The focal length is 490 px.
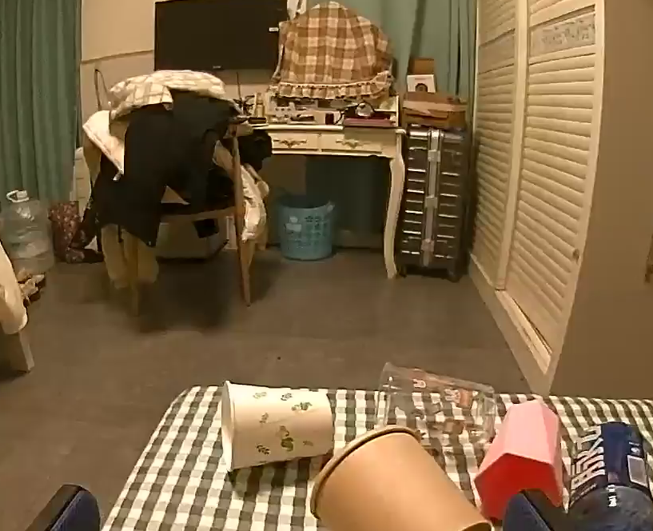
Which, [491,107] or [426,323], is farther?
[491,107]

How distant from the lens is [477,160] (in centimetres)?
240.9

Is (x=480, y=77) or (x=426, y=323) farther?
(x=480, y=77)

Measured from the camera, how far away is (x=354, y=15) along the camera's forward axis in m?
2.349

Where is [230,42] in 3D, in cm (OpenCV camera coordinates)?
(-49.4, -122.8, 245.5)

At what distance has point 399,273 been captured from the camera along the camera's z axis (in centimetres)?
241.5

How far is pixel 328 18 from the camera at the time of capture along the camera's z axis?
2.362 m

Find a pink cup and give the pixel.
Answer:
(523, 471)

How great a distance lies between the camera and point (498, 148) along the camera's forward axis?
2046mm

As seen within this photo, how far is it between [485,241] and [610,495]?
204.9cm

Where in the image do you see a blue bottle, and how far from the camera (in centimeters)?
(615, 483), 26.4 centimeters

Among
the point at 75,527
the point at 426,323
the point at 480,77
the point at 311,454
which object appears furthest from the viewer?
the point at 480,77

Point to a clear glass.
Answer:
[435,407]

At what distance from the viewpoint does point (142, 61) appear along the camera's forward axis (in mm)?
2571

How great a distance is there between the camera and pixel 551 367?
49.58 inches

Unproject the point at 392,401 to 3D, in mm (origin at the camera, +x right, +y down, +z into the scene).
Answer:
(64, 129, 458)

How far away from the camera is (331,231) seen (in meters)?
2.565

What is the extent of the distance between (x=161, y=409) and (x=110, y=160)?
2.926 ft

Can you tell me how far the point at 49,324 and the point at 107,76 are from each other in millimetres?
1639

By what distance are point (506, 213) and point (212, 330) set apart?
4.032 ft
